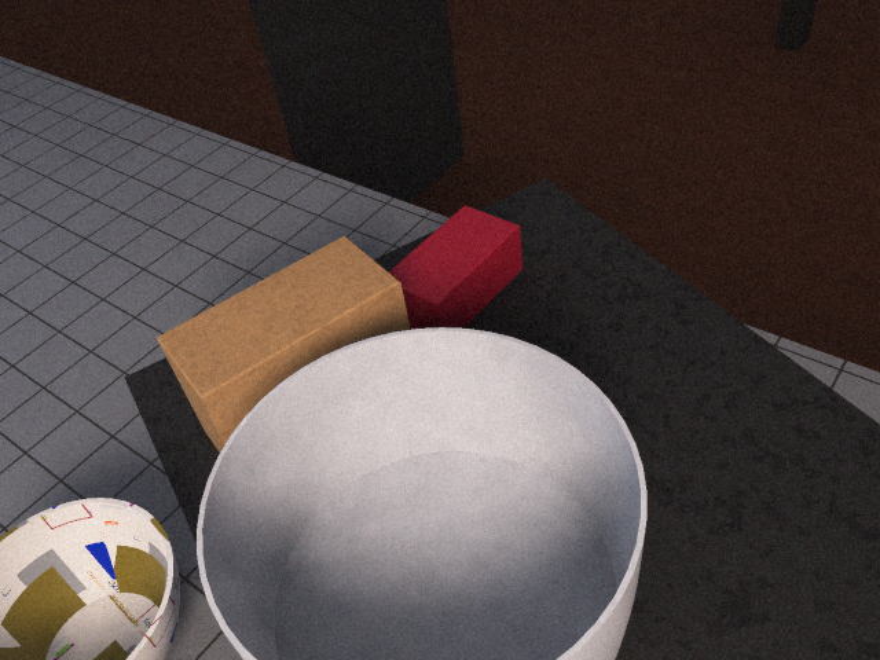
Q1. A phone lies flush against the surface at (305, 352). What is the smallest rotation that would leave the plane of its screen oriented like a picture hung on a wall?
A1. 0 degrees

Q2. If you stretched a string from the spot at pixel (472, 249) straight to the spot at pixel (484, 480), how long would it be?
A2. 5.2 in

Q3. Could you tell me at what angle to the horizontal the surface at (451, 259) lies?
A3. 0 degrees

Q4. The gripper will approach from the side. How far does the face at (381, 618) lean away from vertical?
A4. 90 degrees

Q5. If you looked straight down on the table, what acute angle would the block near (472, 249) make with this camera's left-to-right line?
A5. 52 degrees

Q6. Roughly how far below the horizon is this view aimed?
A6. 45 degrees

